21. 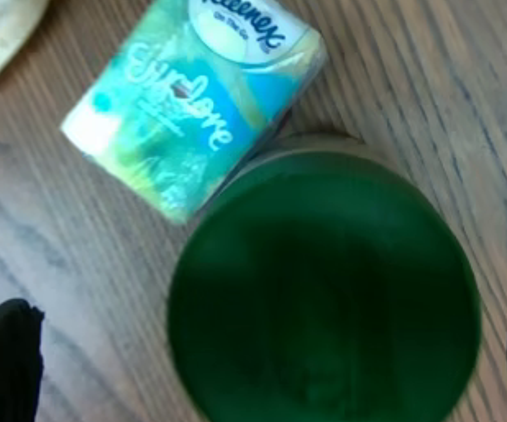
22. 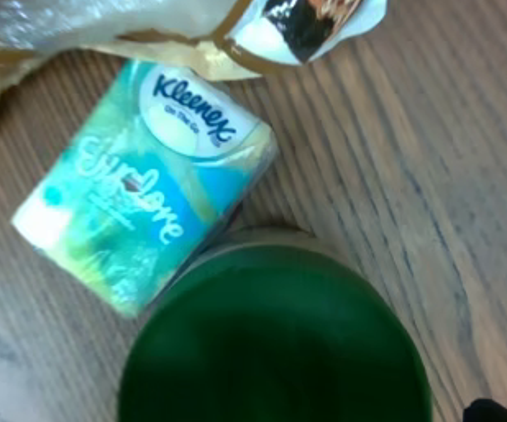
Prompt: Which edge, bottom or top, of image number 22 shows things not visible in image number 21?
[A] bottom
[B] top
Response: B

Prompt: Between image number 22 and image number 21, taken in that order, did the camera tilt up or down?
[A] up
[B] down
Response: B

